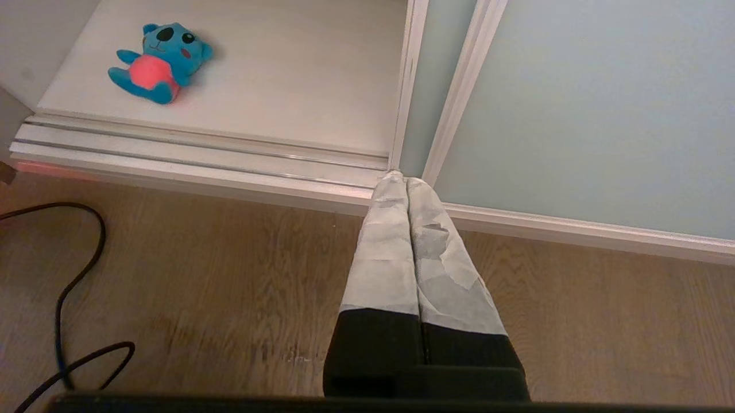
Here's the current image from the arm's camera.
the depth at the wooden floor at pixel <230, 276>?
70.5 centimeters

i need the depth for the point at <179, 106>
74.9 centimeters

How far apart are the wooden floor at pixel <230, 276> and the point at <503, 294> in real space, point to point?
52.8 centimeters

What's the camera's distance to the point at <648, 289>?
74.2 centimeters

